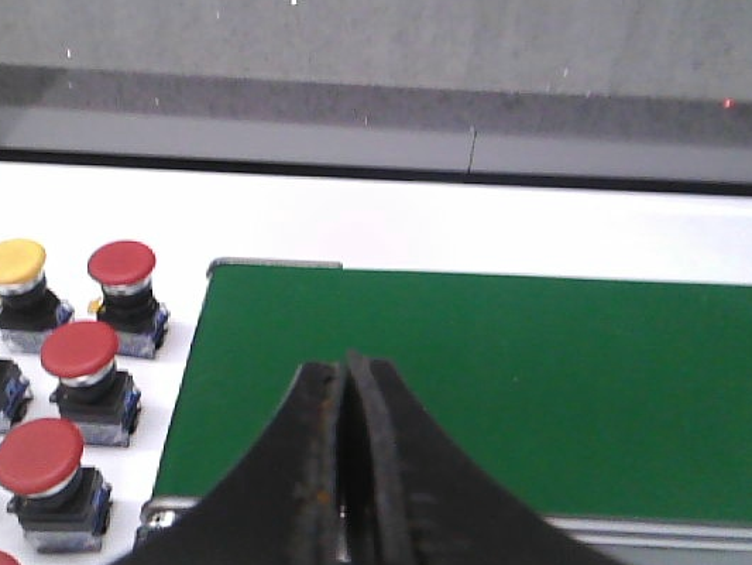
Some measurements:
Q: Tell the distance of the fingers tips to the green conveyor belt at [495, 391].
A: 25.2 cm
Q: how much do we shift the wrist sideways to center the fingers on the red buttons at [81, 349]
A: 12.9 cm left
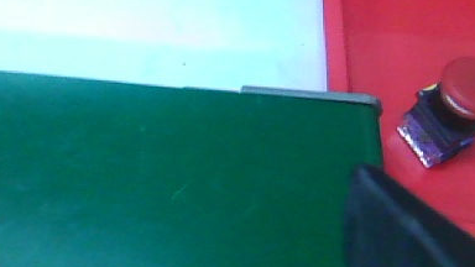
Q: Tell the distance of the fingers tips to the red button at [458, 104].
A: 26.0 cm
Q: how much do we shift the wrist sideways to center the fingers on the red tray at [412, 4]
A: 18.5 cm right
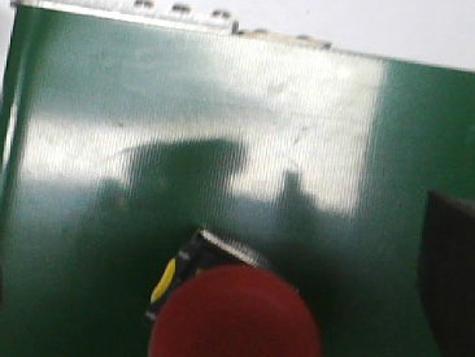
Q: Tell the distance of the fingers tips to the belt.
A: 11.0 cm
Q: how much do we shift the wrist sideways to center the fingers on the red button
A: 0.7 cm right
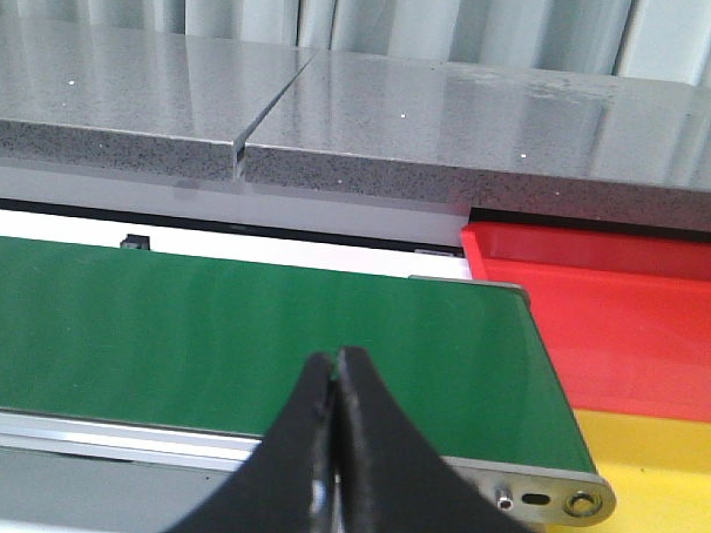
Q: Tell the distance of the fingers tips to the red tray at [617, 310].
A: 43.2 cm
